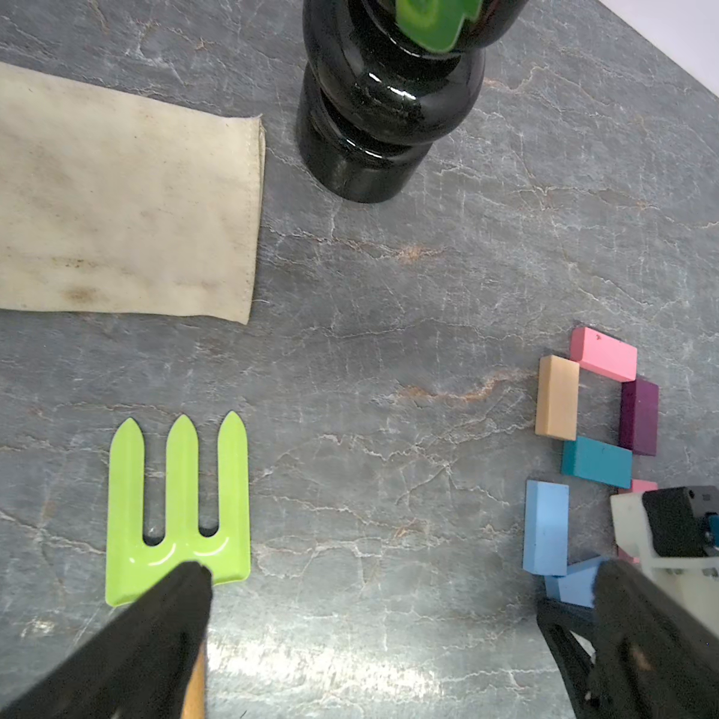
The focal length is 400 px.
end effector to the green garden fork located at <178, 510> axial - 10.0 centimetres.
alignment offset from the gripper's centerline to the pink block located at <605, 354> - Right 18.1 centimetres / down 6.7 centimetres.
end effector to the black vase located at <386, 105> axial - 18.1 centimetres.
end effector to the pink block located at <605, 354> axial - 24.3 centimetres.
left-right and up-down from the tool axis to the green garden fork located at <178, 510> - Left 11.8 centimetres / down 8.4 centimetres.
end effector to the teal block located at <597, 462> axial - 18.9 centimetres.
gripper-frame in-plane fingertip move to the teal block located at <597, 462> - Right 16.4 centimetres / down 12.9 centimetres.
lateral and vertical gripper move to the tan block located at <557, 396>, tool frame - Right 13.0 centimetres / down 8.3 centimetres.
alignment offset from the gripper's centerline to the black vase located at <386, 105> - Left 0.3 centimetres / up 10.1 centimetres.
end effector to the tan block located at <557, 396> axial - 20.7 centimetres.
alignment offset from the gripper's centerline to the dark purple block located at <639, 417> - Right 21.2 centimetres / down 11.3 centimetres.
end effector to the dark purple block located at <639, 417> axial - 22.3 centimetres.
